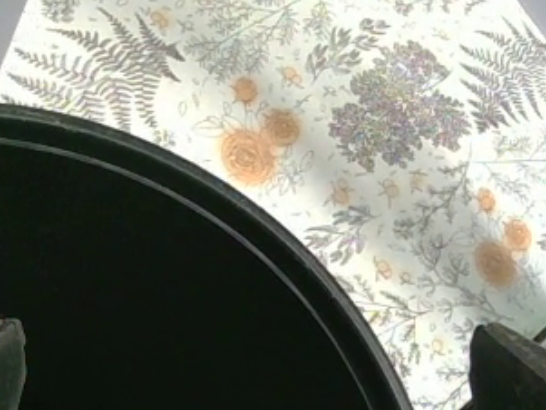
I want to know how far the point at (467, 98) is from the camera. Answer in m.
about 0.685 m
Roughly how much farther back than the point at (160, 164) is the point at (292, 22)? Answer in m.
about 0.417 m
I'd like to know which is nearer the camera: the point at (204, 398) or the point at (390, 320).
the point at (204, 398)
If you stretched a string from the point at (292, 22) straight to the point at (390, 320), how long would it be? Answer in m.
about 0.251 m
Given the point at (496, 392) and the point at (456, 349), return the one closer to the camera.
the point at (496, 392)
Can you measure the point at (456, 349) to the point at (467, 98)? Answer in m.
about 0.230 m
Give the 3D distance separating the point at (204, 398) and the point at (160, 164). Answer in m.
about 0.104 m
